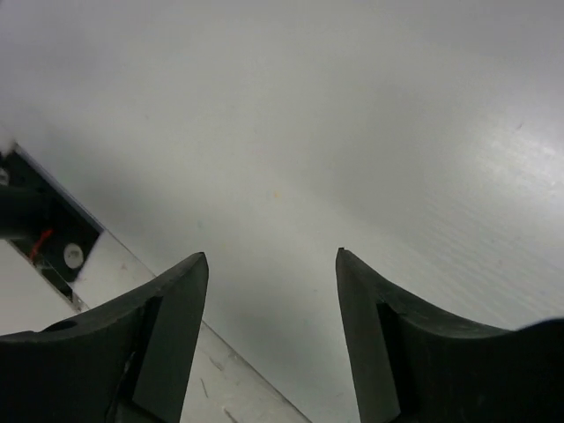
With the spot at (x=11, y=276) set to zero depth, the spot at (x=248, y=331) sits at -125 mm.
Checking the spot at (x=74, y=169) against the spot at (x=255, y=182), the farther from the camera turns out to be the spot at (x=74, y=169).
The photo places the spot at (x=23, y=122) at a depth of 431 mm.
